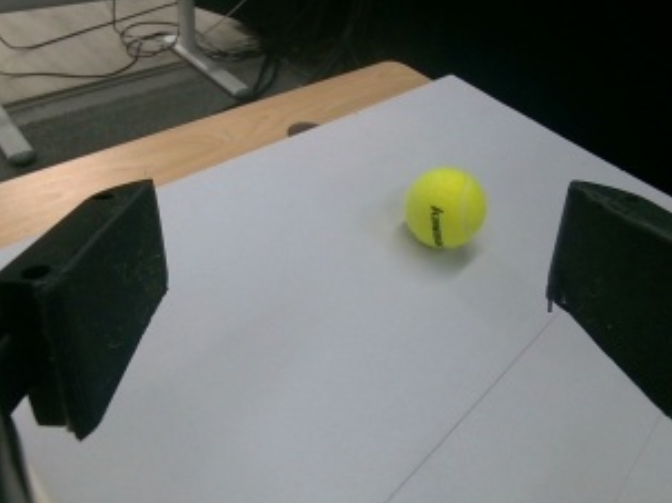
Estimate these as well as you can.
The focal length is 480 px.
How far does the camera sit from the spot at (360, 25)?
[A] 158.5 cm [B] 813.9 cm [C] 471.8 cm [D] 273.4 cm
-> A
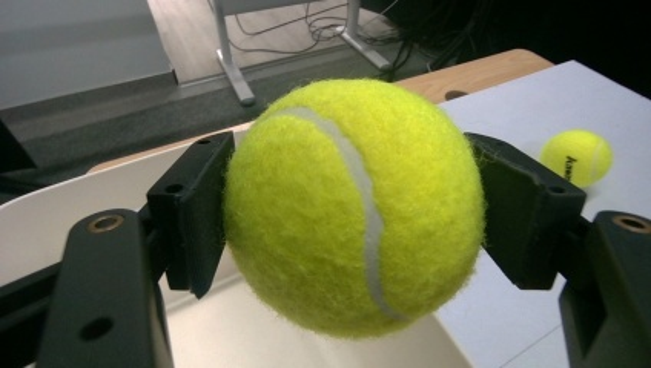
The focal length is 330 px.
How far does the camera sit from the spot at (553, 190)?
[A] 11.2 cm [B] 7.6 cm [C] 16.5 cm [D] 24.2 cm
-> B
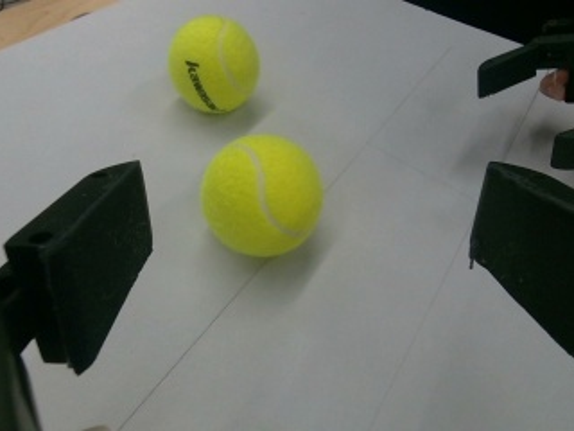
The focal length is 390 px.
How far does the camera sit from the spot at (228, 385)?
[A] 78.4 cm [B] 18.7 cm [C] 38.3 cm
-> B
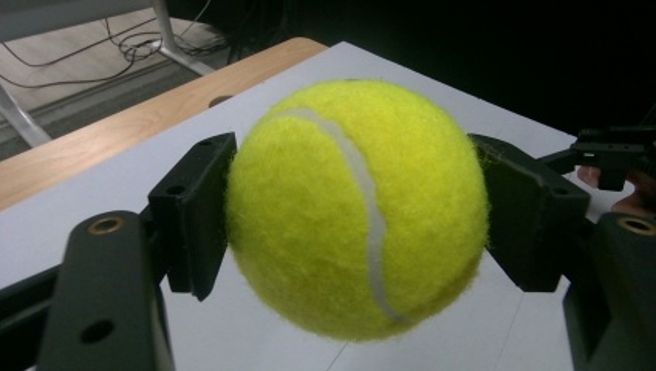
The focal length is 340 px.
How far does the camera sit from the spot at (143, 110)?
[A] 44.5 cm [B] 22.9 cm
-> A
